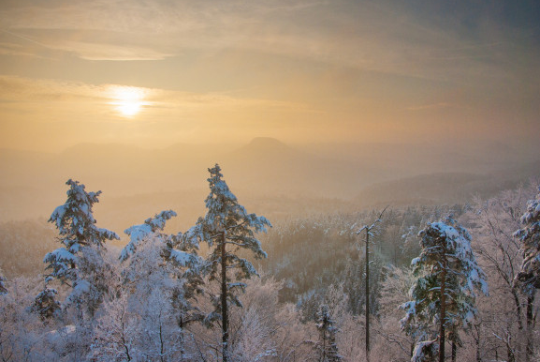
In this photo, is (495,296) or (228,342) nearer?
(228,342)

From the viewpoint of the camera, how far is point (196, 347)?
1643 cm

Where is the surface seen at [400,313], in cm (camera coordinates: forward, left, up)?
(2707, -1178, -1202)

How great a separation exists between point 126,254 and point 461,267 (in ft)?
49.6

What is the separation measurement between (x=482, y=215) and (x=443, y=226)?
1212 centimetres

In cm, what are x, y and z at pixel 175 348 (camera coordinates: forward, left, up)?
(1345, 417, -740)

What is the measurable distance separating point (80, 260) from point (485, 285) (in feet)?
63.3

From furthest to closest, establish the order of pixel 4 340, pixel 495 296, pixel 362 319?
1. pixel 362 319
2. pixel 495 296
3. pixel 4 340

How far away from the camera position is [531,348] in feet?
53.9

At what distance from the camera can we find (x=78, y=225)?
53.8 feet

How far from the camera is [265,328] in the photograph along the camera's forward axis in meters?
18.4

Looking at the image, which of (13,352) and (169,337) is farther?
(13,352)

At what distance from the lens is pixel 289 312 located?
31521 mm

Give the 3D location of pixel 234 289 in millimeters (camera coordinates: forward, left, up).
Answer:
(14624, 1712, -5236)

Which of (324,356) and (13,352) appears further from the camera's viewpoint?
(324,356)

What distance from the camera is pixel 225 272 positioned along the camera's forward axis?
13.9m

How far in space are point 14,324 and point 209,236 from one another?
1345cm

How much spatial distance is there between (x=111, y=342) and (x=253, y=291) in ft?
42.2

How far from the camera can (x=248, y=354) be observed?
1313cm

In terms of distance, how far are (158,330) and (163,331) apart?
0.73ft

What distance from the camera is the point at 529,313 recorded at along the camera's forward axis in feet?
57.8

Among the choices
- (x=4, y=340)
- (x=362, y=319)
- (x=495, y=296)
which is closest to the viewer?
(x=4, y=340)

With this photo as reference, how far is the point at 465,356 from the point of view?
20.3m
